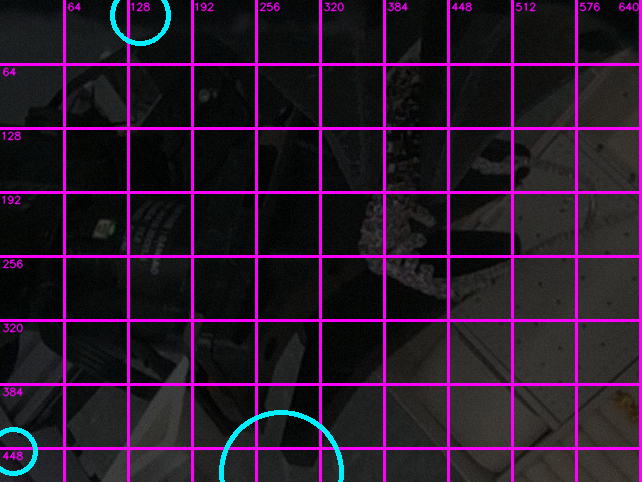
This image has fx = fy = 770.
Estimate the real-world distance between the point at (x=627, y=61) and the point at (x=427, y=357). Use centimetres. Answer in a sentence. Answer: Measured in 3D, the distance from the point at (x=627, y=61) to the point at (x=427, y=357) is 17.6 cm.
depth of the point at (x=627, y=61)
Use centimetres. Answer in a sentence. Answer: In this image, the depth of the point at (x=627, y=61) is roughly 33.8 cm.
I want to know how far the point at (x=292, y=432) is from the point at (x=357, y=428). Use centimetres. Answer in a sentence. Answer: From the point at (x=292, y=432) to the point at (x=357, y=428) it is 24.4 cm.
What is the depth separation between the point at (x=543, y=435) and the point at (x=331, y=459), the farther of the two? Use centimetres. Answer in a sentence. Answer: The point at (x=331, y=459) is farther from the camera than the point at (x=543, y=435) by 15.5 cm.
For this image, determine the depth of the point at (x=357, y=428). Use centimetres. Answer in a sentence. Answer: Seen from the camera, the point at (x=357, y=428) lies at a depth of 51.5 cm.
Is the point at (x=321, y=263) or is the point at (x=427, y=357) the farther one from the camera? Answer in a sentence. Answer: Of the point at (x=321, y=263) and the point at (x=427, y=357), the one sitting further away is the point at (x=427, y=357).
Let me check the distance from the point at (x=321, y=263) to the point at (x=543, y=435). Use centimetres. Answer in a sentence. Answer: The point at (x=321, y=263) and the point at (x=543, y=435) are 20.4 cm apart.
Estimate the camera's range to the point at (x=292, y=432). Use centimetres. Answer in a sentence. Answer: Looking through the camera, the point at (x=292, y=432) is about 28.0 cm away.
